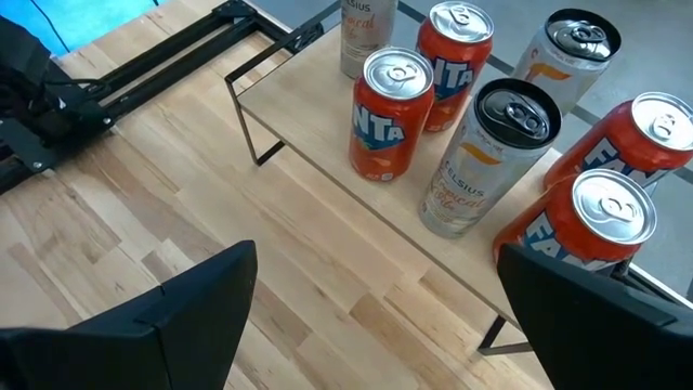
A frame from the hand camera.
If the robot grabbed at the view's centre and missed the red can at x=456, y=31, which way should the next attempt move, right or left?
right
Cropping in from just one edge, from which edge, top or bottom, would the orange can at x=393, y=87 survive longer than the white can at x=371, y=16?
top
